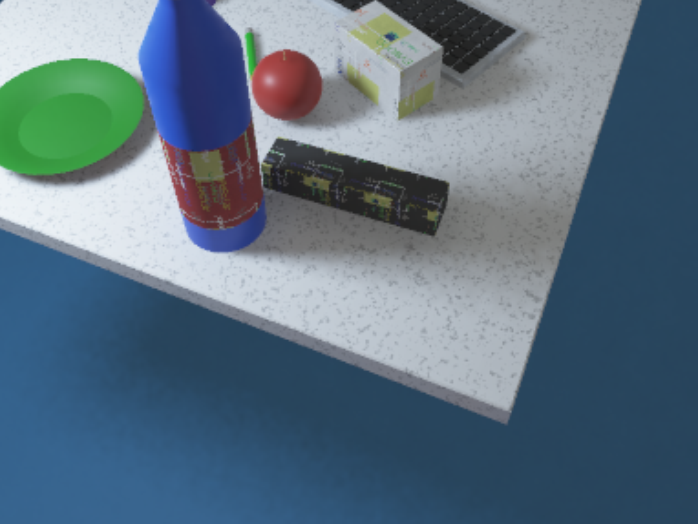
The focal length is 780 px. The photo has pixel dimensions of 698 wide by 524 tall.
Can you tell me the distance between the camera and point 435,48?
87.5 cm

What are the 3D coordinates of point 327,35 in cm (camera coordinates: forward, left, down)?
(100.9, 2.8, -29.9)

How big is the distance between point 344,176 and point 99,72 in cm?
36.3

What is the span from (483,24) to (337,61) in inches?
8.06

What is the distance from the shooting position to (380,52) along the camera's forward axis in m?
0.872

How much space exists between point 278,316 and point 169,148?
0.195 metres

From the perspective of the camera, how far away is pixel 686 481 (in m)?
1.559

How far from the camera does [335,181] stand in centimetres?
81.1

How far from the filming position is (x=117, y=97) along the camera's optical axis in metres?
0.930

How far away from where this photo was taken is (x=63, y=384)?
1.678 metres

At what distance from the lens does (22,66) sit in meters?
0.979

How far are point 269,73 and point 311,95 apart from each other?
0.176 ft

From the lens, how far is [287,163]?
826 millimetres

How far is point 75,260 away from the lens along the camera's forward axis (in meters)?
1.865

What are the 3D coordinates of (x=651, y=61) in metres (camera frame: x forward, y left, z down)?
(2.261, -0.884, -0.588)

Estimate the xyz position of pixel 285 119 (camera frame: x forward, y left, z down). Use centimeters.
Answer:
(89.6, 7.4, -16.6)
